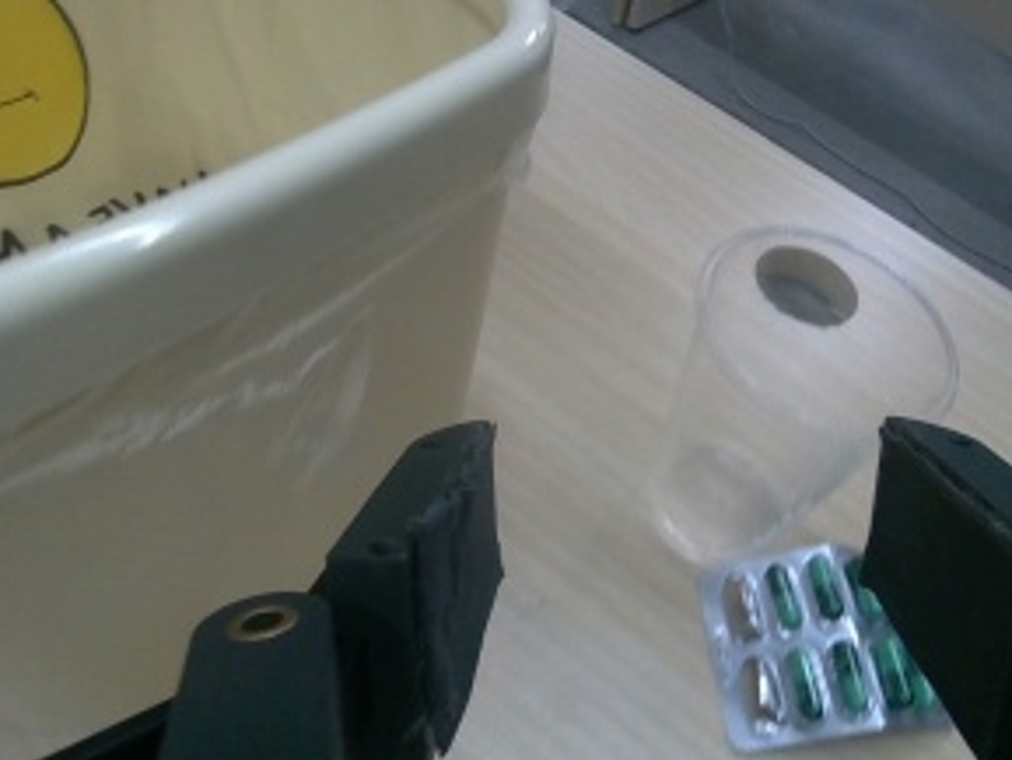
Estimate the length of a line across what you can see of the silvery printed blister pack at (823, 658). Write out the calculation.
Actual span ≈ 5.5 cm
Opposite edges: (804, 552), (838, 738)
Apparent span = √((838 - 804)² + (738 - 552)²) = 189 px
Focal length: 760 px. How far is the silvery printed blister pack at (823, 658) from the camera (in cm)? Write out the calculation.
Distance = focal length × actual span / apparent span = 760 × 5.5 / 189 = 22.1 cm
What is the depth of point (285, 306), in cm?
11.8
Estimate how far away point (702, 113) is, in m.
0.407
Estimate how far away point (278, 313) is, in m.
0.118
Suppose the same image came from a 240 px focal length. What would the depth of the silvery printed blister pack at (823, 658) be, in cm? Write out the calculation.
Distance = focal length × actual span / apparent span = 240 × 5.5 / 189 = 7.0 cm
